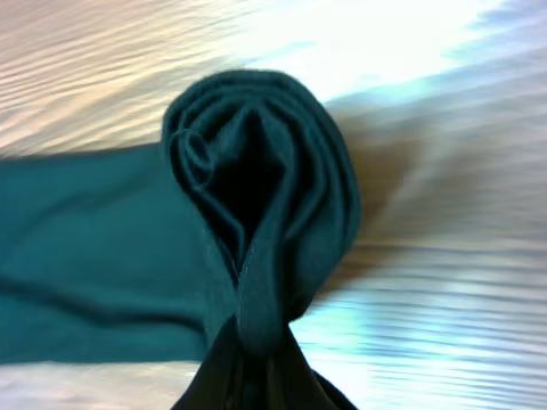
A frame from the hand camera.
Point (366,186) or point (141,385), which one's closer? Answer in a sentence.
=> Pretty sure it's point (366,186).
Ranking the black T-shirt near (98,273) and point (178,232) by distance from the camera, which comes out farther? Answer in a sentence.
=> It would be the black T-shirt near (98,273).
